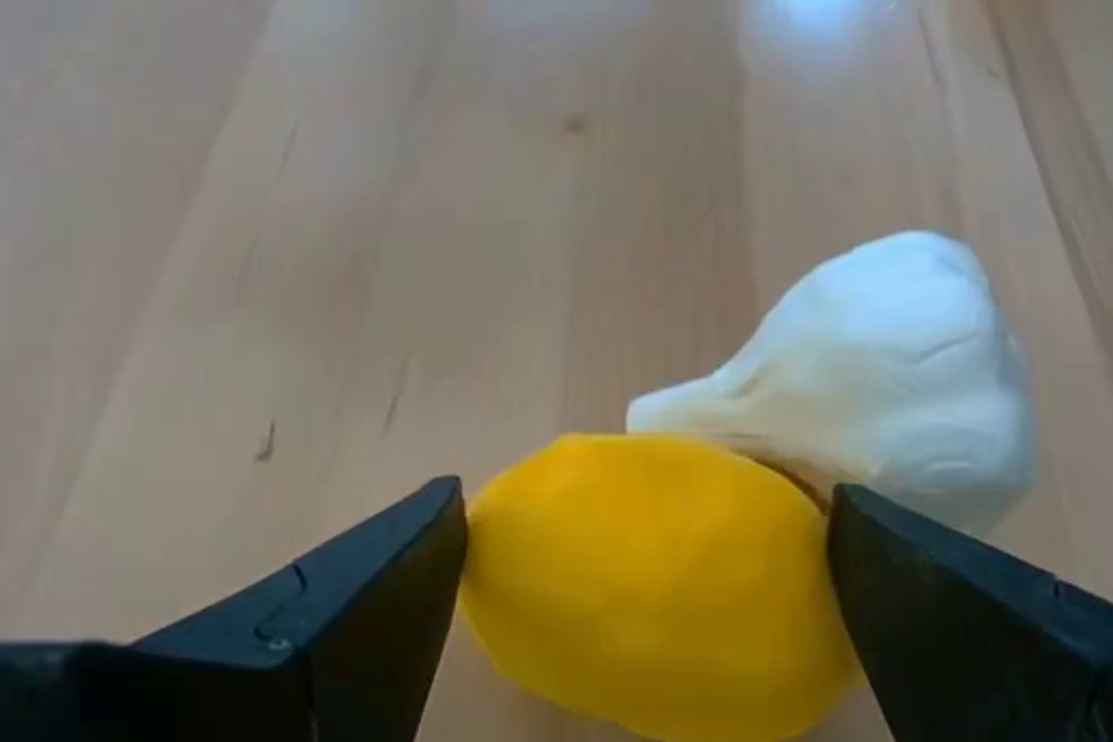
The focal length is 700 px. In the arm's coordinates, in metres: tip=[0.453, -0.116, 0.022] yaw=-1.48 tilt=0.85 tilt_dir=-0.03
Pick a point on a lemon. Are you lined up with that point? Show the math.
Lemon: at (649, 581)
Where the gripper would land, going straight down: (629, 515)
Gap right in the image ≈ 0.001 m
Gap up in the image ≈ -0.012 m
Image right, in the arm's axes = (cos(yaw), sin(yaw)) = (cos(-1.48), sin(-1.48)) = (0.091, -0.996)
Image up, in the arm's axes = (-sin(yaw), cos(yaw)) = (0.996, 0.091)
Move = gap right · image right + gap up · image up = 0.001 · (0.091, -0.996) + (-0.012) · (0.996, 0.091) = (-0.012, -0.002) m
Goal = tip + move = (0.453, -0.116) + (-0.012, -0.002) = (0.441, -0.118) m
Distance to move = √((-0.012)² + (-0.002)²) = 0.012 m
Lined up (within 0.02 m)? 0.012 < 0.02, so yes
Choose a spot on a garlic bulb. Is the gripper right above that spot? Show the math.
Garlic bulb: at (864, 409)
Where the gripper would land, going straight down: (629, 515)
Gap right in the image ≈ 0.037 m
Gap up in the image ≈ 0.016 m
Image right, in the arm's axes = (cos(yaw), sin(yaw)) = (cos(-1.48), sin(-1.48)) = (0.091, -0.996)
Image up, in the arm's axes = (-sin(yaw), cos(yaw)) = (0.996, 0.091)
Move = gap right · image right + gap up · image up = 0.037 · (0.091, -0.996) + 0.016 · (0.996, 0.091) = (0.019, -0.035) m
Goal = tip + move = (0.453, -0.116) + (0.019, -0.035) = (0.472, -0.151) m
Distance to move = √(0.019² + (-0.035)²) = 0.040 m
Lined up (within 0.02 m)? 0.040 ≥ 0.02, so no
